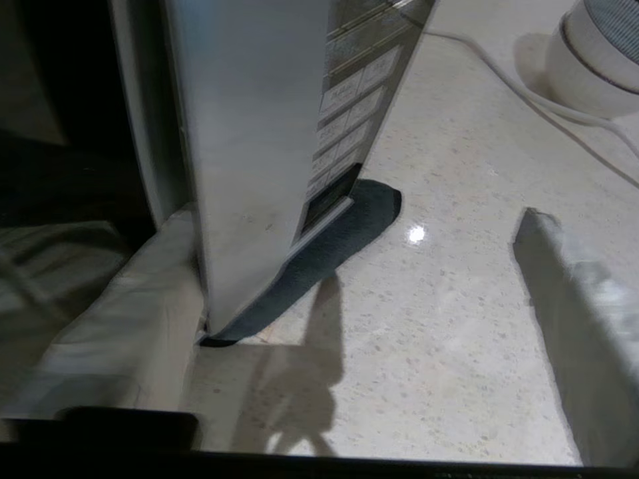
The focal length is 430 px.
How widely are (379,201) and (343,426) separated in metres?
0.149

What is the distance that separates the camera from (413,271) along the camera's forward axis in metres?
0.293

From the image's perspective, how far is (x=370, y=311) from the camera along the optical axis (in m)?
0.273

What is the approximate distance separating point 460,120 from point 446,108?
1.8cm

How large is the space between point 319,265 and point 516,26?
0.379m

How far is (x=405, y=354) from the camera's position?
10.35 inches

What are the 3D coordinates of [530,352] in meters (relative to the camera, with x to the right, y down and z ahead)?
(0.140, 0.075, 0.278)

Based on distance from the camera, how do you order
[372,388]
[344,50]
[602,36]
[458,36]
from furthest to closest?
[458,36], [602,36], [372,388], [344,50]

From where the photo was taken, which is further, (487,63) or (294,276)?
(487,63)

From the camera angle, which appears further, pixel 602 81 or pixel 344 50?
pixel 602 81

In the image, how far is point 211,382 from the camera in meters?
0.237

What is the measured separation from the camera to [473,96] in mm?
393

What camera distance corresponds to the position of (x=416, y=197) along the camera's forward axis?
1.066ft

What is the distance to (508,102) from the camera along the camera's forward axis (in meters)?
0.399

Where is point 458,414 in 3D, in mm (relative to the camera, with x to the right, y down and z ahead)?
(83, 104, 250)

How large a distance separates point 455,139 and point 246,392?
26.4 centimetres

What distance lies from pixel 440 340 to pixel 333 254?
0.291 ft

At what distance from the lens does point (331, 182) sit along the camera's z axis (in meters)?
0.207

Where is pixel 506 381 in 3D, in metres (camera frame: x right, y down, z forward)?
(0.118, 0.090, 0.265)

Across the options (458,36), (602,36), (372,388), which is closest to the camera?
(372,388)

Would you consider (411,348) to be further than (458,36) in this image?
No

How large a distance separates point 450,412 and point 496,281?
101 mm

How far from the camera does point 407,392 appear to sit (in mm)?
252
